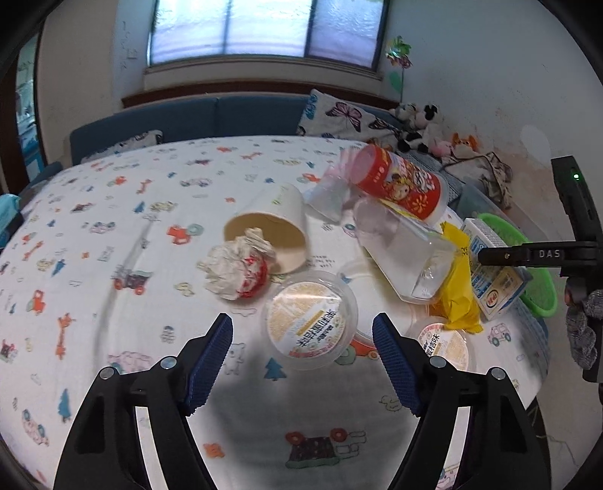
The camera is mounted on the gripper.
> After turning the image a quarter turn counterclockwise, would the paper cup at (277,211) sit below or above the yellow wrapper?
below
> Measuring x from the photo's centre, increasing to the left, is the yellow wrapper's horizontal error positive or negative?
negative
